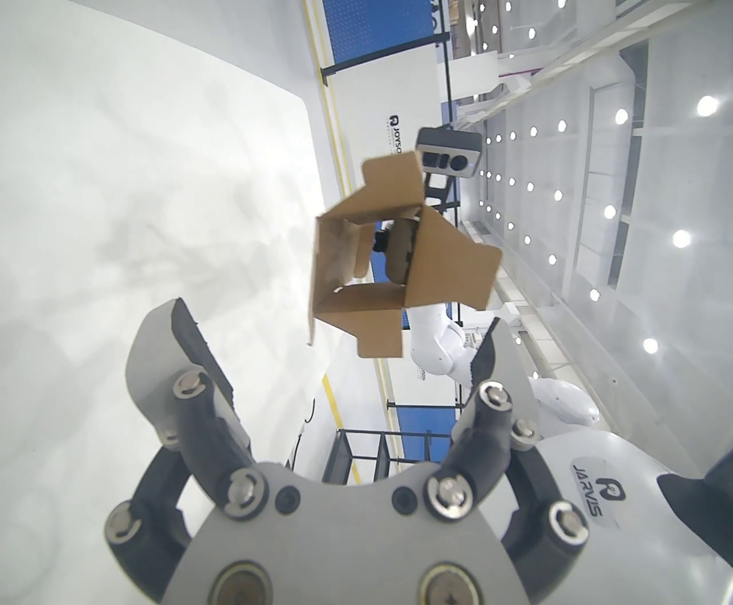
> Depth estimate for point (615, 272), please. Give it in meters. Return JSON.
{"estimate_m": 3.875}
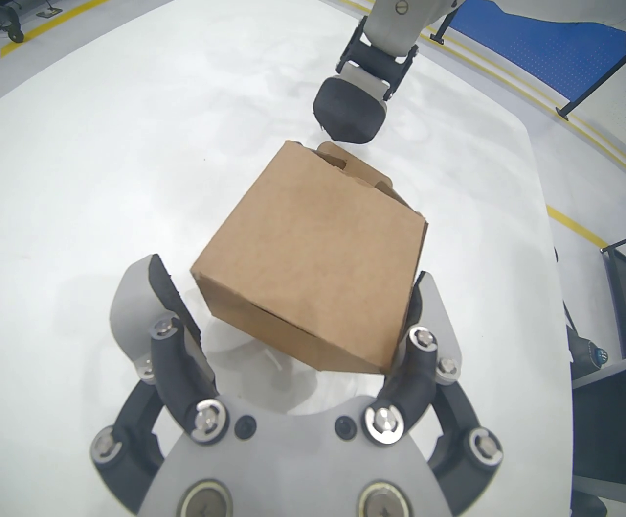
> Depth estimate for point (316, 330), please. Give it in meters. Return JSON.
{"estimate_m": 0.084}
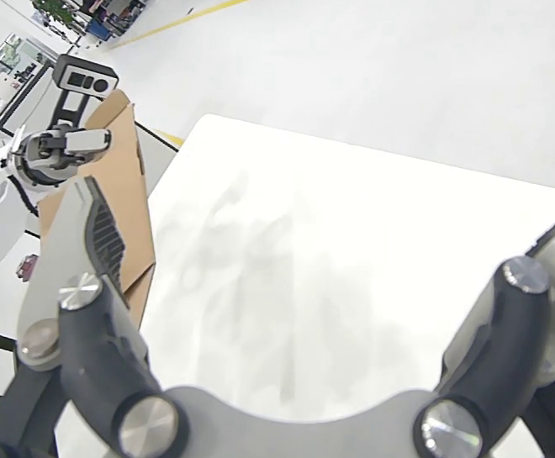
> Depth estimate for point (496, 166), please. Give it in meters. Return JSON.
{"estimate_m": 0.993}
